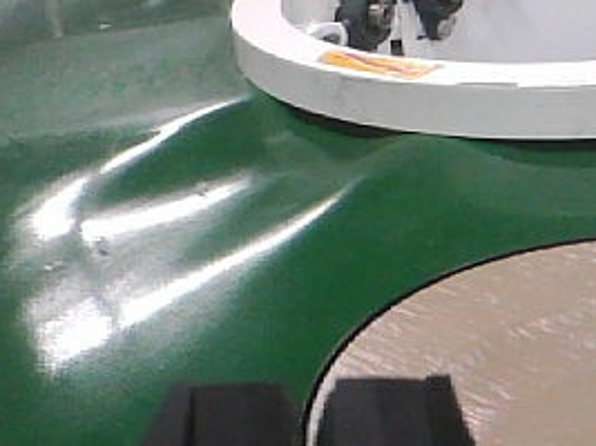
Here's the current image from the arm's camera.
Find the distance between the spot at pixel (510, 326) and the camera.

around 0.370 m

How far does the spot at pixel (121, 239) lie from the point of view of this shot?

around 0.580 m

Would you say the spot at pixel (425, 395) or the spot at pixel (170, 110) is farther from the camera?

the spot at pixel (170, 110)

which one closer to camera, the spot at pixel (68, 248) or the spot at pixel (208, 139)?

the spot at pixel (68, 248)

Is the spot at pixel (514, 413) less than 0.5 m out from the lens? (yes/no)

yes

If you measured straight from the spot at pixel (514, 413) to the spot at pixel (208, 139) with a ruler, what would you get?

around 0.391 m

I'm wondering how far the spot at pixel (121, 239) is from the spot at pixel (170, 110).

around 0.197 m

